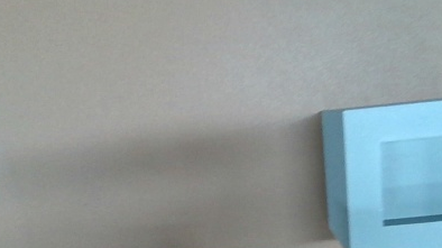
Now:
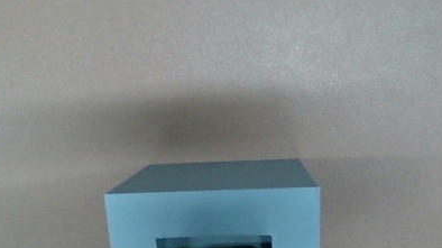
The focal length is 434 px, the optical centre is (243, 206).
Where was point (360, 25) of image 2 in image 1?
out of view
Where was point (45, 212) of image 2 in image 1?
[234, 156]
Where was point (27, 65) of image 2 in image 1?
[225, 36]
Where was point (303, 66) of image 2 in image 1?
out of view
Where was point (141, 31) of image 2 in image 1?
[317, 4]
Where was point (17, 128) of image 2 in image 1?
[214, 88]
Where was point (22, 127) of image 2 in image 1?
[219, 86]
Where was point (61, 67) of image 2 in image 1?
[252, 36]
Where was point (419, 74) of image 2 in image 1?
out of view
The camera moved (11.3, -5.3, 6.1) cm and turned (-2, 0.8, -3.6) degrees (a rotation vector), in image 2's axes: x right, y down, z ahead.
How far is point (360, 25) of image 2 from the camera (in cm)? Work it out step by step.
Same point in image 1: out of view, so can't triangulate
Depth ≈ 23.6 cm
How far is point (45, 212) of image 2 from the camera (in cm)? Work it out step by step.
Same point in image 1: (234, 156)
Lens distortion: small
With the camera's turn undone = (234, 156) rotated by (2, -0.8, 3.6) degrees = (232, 140)
Parallax in x = 232 - 45 = 187 px
Pixels from centre = 232 - 243 = -11 px
Depth = (focal length · move right - pixels from centre · move ahead) / parallax = (434 · 11.3 - (-11) · 6.1) / 187 = (4904.2 - (-67.1)) / 187 = 4971.3 / 187 = 26.6 cm
